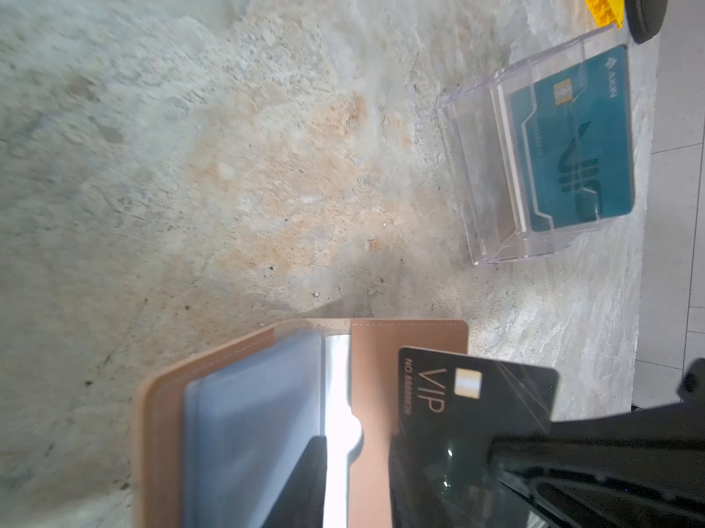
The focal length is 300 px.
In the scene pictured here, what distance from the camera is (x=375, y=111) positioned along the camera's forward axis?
6.02 inches

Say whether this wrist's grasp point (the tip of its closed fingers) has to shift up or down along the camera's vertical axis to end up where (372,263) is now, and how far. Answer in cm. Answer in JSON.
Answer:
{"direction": "up", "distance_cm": 5.4}

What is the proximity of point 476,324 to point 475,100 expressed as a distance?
5.52 inches

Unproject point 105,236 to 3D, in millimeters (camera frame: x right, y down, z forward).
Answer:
(-78, -8, 96)

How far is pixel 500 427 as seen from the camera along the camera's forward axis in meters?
0.114

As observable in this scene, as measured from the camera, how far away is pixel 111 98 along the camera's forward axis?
96 mm

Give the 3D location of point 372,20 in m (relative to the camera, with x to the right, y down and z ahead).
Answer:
(0.010, -0.112, 0.150)

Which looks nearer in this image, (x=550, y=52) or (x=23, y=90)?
(x=23, y=90)

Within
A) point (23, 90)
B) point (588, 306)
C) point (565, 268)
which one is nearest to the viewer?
point (23, 90)

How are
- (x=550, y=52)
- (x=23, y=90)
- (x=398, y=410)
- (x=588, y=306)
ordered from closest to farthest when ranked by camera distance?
1. (x=23, y=90)
2. (x=398, y=410)
3. (x=550, y=52)
4. (x=588, y=306)

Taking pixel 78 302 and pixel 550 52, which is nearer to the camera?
pixel 78 302

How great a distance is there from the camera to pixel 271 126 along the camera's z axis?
124 mm

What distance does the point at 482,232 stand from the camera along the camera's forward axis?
20.2cm

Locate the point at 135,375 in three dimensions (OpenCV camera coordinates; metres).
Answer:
(-0.073, 0.035, 0.100)

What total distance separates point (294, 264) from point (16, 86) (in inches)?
3.64

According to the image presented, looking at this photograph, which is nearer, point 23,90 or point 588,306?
point 23,90

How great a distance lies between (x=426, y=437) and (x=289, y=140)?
0.134m

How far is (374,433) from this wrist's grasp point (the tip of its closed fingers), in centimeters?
4.9

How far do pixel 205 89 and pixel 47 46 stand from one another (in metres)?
0.040

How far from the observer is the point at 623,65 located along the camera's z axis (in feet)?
0.516

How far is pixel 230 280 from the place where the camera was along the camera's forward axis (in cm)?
11.6

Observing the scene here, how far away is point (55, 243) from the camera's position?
0.293 ft

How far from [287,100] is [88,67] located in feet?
0.205

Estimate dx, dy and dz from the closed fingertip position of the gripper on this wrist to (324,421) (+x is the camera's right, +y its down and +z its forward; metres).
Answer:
(-0.015, 0.012, 0.039)

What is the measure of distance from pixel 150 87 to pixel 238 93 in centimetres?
2.8

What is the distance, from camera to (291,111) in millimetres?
128

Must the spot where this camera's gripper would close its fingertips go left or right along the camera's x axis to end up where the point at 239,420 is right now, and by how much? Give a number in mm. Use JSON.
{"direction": "left", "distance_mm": 40}
